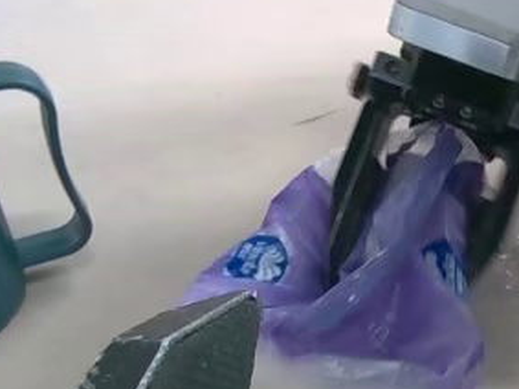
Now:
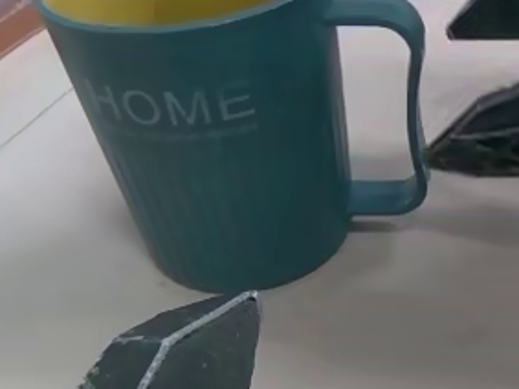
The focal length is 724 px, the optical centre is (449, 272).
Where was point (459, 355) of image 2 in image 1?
hidden
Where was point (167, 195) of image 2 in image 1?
out of view
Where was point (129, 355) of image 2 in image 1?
on the gripper
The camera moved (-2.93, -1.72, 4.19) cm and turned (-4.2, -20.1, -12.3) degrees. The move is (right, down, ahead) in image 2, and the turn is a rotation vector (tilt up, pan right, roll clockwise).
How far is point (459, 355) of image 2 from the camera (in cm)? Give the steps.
Match in image 1: hidden, so can't triangulate
Depth by eye ≈ 20.4 cm
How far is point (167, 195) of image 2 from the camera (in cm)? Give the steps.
Match in image 1: out of view, so can't triangulate
Depth by eye ≈ 20.8 cm
